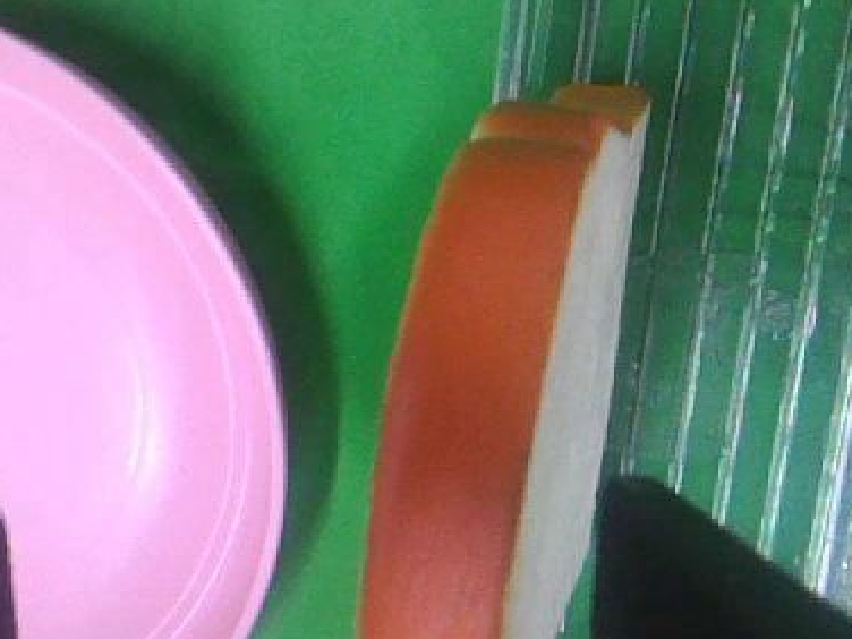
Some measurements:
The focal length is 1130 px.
Does the orange crust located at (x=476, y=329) lie left or right of the jaws? Answer: Right.
fingertips to the orange crust, forward component along the approach axis only in m? Answer: 0.037 m.
Which direction, up or down in its own view, must the hand go to point right at the orange crust? Answer: Up.
